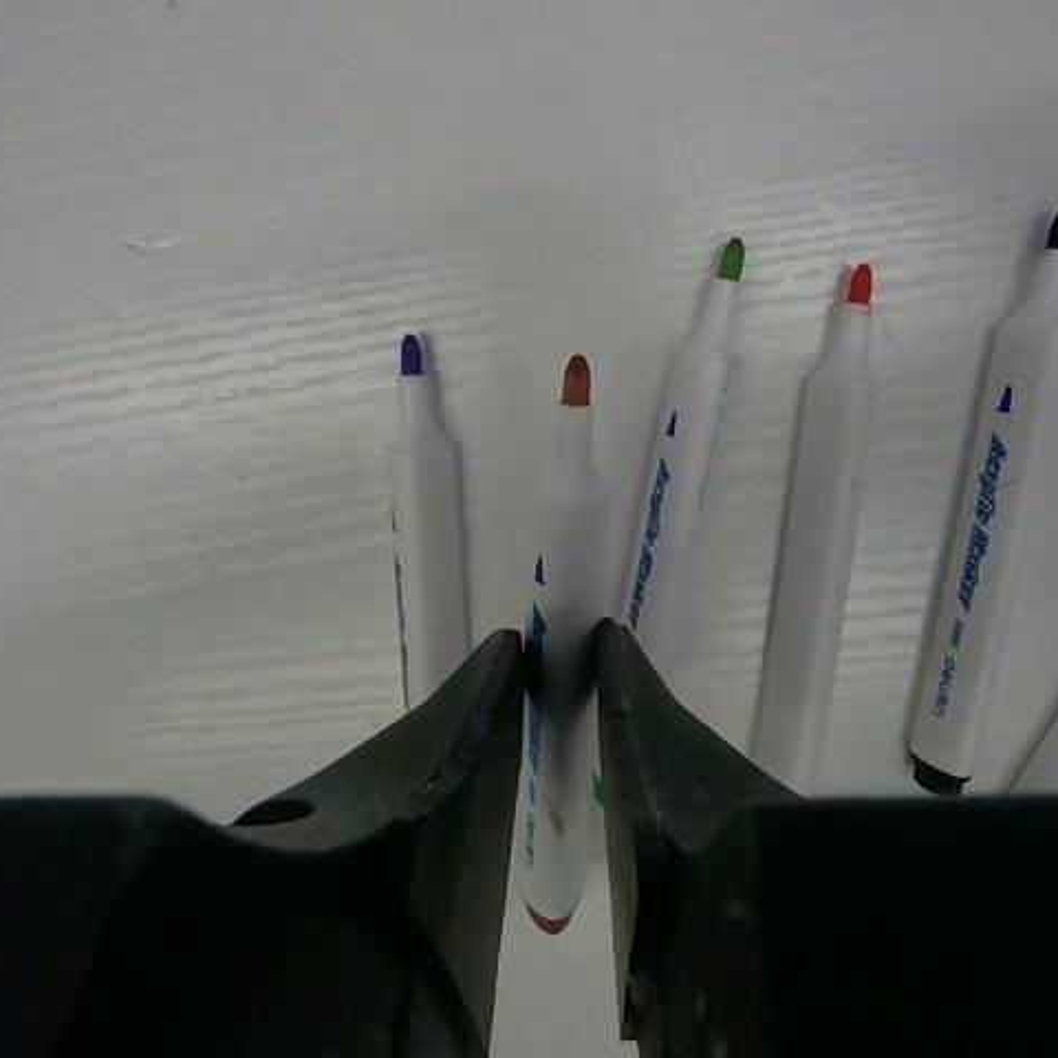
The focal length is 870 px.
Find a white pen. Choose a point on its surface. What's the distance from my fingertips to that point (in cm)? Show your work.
Where the fingertips would meet: pixel (559, 648), depth ≈ 14.9 cm
White pen: pixel (1030, 342), depth ≈ 15.7 cm
Forward = object depth - fingertip depth = 15.7 - 14.9 = 0.8 cm
Right of the fingertips ≈ 8.5 cm
Down from the fingertips ≈ -5.4 cm
Straight-line distance = sqrt(forward^2 + right^2 + down^2) = sqrt(0.8^2 + 8.5^2 + (-5.4)^2) = 10.1 cm
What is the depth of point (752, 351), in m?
0.159
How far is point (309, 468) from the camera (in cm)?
16.6
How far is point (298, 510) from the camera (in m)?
0.168
